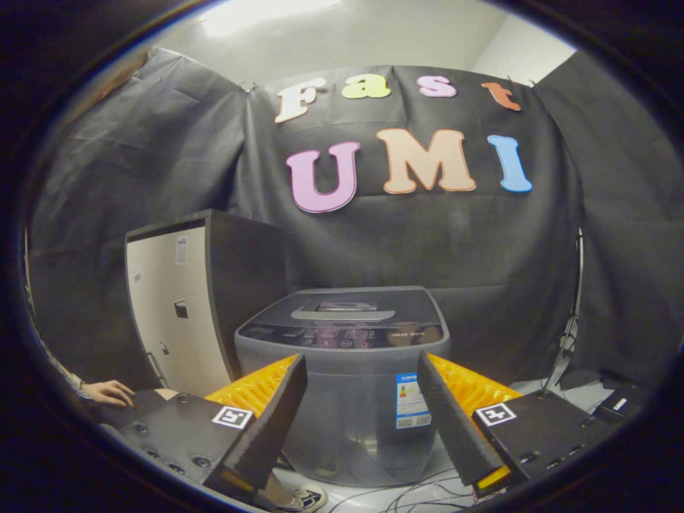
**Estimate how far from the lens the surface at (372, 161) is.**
~76.6 centimeters

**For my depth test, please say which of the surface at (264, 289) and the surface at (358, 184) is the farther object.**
the surface at (358, 184)

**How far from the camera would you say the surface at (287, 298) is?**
~56.9 centimeters

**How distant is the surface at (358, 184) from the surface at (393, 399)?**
~72.7 centimeters

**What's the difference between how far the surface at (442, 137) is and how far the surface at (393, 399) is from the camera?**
~41.9 centimeters

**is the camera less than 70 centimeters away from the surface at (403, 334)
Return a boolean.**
true

